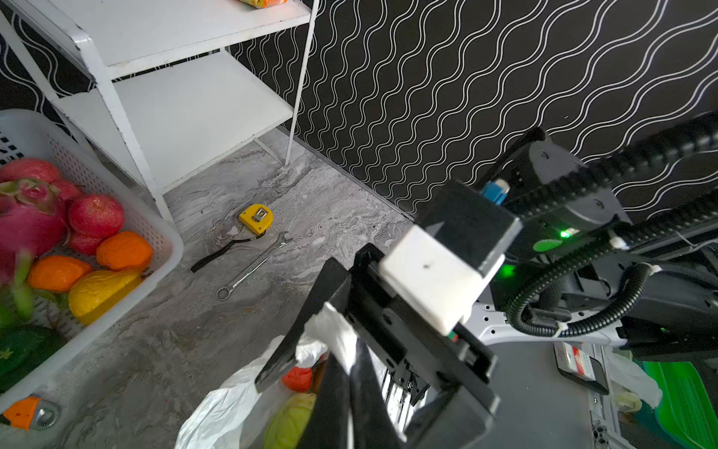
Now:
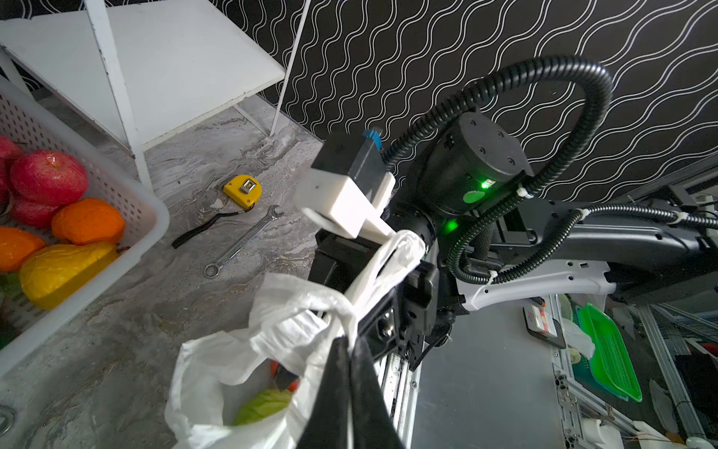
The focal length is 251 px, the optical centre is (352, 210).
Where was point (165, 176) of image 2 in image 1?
[190, 207]
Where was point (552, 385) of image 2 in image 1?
[590, 438]
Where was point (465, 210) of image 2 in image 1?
moved
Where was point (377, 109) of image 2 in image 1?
[386, 136]
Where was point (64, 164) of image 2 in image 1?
[105, 206]
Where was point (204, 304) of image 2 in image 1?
[215, 324]
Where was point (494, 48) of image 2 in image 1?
[495, 75]
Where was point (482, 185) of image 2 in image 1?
moved
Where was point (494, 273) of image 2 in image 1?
moved
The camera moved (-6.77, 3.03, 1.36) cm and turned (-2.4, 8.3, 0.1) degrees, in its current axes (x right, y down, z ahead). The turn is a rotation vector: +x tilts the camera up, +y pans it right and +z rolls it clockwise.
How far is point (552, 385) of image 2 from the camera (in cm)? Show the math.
In image 1: (590, 438)
Lens distortion: small, but non-square pixels can throw off triangulation
Depth ≈ 64.1 cm
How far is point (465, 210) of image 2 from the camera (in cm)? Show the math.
In image 1: it moved, so can't triangulate
Depth ≈ 21.1 cm
